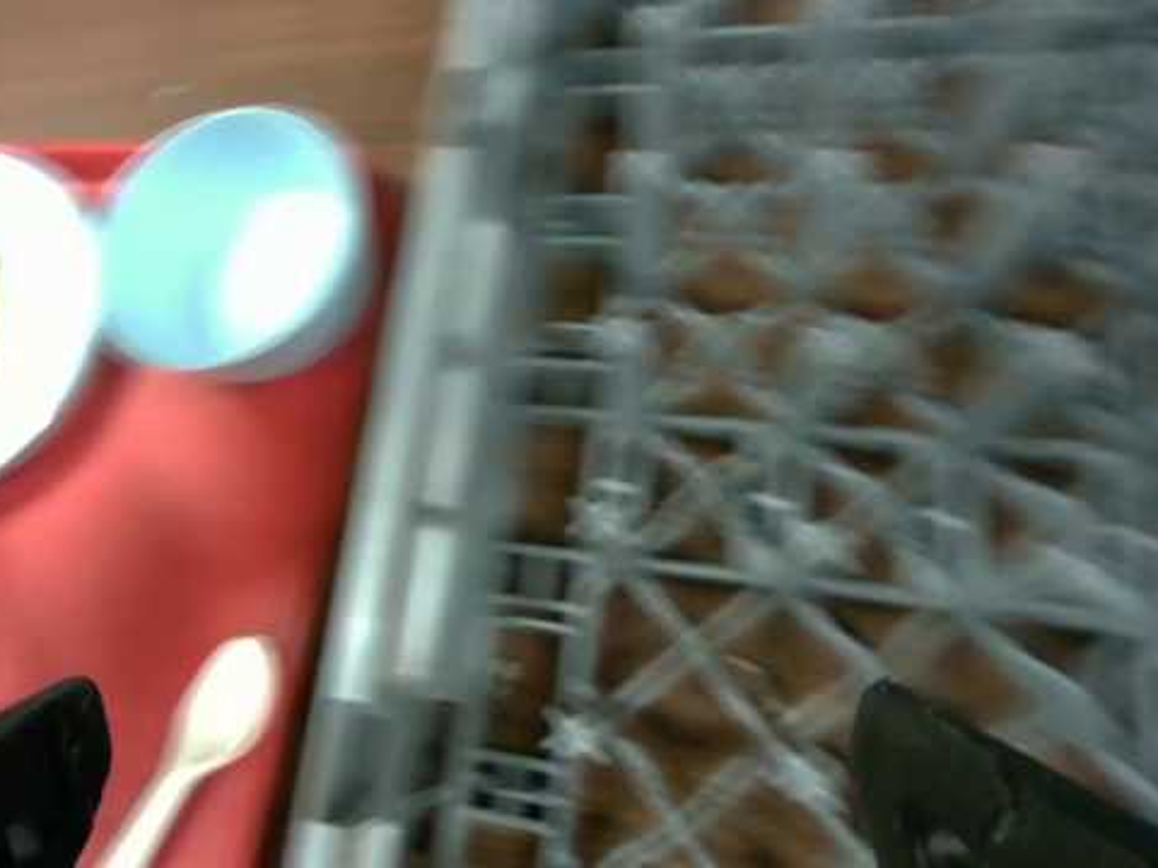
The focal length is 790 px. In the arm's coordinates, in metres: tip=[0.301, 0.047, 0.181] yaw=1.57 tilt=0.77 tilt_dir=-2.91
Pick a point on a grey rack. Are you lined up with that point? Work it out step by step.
Grey rack: pixel (1084, 444)
Going straight down, the gripper lands at: (599, 697)
Offset right in the picture ≈ 0.159 m
Offset up in the picture ≈ 0.078 m
Picture right, in the arm's axes = (cos(yaw), sin(yaw)) = (cos(1.57), sin(1.57)) = (0.001, 1.000)
Picture up, in the arm's axes = (-sin(yaw), cos(yaw)) = (-1.000, 0.001)
Move = offset right × picture right + offset up × picture up = 0.159 × (0.001, 1.000) + 0.078 × (-1.000, 0.001) = (-0.078, 0.159) m
New position = tip + move = (0.301, 0.047) + (-0.078, 0.159) = (0.223, 0.206) m
Length of the move = √((-0.078)² + 0.159²) = 0.177 m
Lined up (within 0.02 m)? 0.177 ≥ 0.02, so no
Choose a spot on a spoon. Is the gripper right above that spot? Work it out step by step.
Spoon: pixel (227, 700)
Going straight down, the gripper lands at: (599, 697)
Offset right in the picture ≈ -0.142 m
Offset up in the picture ≈ -0.002 m
Picture right, in the arm's axes = (cos(yaw), sin(yaw)) = (cos(1.57), sin(1.57)) = (0.001, 1.000)
Picture up, in the arm's axes = (-sin(yaw), cos(yaw)) = (-1.000, 0.001)
Move = offset right × picture right + offset up × picture up = -0.142 × (0.001, 1.000) + (-0.002) × (-1.000, 0.001) = (0.002, -0.142) m
New position = tip + move = (0.301, 0.047) + (0.002, -0.142) = (0.303, -0.095) m
Length of the move = √(0.002² + (-0.142)²) = 0.142 m
Lined up (within 0.02 m)? 0.142 ≥ 0.02, so no
